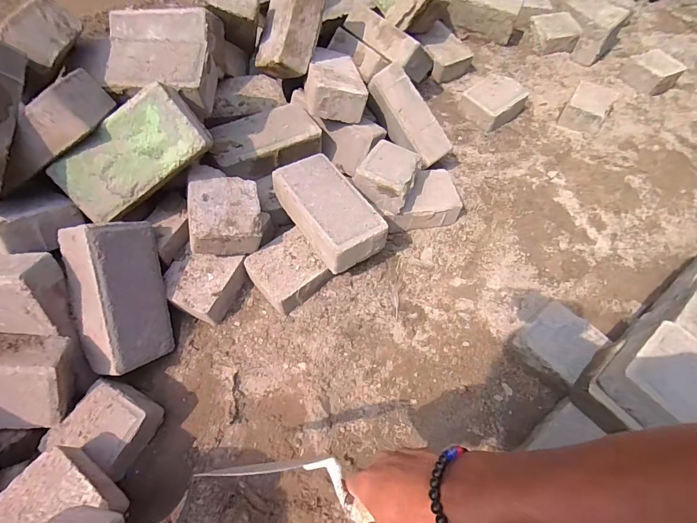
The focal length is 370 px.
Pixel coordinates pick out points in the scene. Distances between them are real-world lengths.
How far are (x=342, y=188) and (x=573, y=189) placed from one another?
512 mm

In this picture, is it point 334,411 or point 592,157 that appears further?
point 592,157

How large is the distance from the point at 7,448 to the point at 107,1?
3.479 ft

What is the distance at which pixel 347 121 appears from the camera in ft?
2.345

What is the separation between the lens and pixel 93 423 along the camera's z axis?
1.579 feet

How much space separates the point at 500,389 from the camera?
573 millimetres

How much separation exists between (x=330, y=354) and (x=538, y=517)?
40.8 cm

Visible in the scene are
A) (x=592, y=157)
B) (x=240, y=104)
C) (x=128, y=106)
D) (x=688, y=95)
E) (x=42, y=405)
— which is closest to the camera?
(x=42, y=405)

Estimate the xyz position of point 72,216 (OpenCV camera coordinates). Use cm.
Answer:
(-40.6, -6.6, 54.1)

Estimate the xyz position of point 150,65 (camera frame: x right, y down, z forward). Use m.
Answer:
(-0.300, -0.296, 0.558)

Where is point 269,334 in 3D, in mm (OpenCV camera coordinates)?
(-131, 119, 607)

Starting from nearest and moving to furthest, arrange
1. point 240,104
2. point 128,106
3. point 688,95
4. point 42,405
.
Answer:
point 42,405 < point 128,106 < point 240,104 < point 688,95

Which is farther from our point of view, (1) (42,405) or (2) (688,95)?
(2) (688,95)

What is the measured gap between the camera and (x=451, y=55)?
0.877 metres

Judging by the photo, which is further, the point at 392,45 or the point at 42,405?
the point at 392,45

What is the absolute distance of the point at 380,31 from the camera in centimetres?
79.4

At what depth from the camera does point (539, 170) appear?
808mm

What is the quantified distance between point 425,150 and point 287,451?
1.923 ft

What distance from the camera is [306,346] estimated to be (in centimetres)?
60.1

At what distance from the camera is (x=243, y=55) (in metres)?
0.758

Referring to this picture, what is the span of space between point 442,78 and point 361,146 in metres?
0.382

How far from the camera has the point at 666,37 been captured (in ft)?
3.421

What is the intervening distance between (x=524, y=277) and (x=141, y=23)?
2.749 ft
